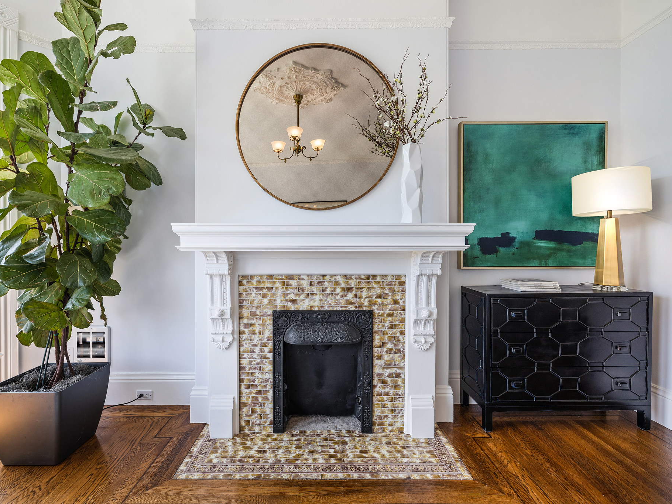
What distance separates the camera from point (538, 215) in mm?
2493

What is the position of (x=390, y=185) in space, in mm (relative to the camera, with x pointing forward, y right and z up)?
(2144, 338, 415)

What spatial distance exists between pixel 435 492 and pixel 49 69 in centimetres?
282

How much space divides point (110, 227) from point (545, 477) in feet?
8.17

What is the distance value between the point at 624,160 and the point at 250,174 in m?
2.59

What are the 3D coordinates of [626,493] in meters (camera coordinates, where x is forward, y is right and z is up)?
(1.61, 1.32, -1.10)

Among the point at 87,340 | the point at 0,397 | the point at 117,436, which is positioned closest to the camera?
the point at 0,397

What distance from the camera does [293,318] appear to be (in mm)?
2076

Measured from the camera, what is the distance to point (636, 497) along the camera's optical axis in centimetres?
159

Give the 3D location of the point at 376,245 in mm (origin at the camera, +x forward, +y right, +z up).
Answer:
(1867, 217, 34)

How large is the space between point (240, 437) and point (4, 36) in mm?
2958

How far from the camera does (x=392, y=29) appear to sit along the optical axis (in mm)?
2121

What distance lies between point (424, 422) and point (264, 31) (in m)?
2.56

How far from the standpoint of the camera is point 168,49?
2.35 meters

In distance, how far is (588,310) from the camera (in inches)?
83.0

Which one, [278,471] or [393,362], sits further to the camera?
[393,362]

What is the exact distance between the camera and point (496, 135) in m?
2.46

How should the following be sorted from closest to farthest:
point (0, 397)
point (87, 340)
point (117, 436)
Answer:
point (0, 397) → point (117, 436) → point (87, 340)

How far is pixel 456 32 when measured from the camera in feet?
8.11

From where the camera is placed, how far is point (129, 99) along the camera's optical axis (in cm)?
235

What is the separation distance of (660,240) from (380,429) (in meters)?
2.15

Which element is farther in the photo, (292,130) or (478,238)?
(478,238)
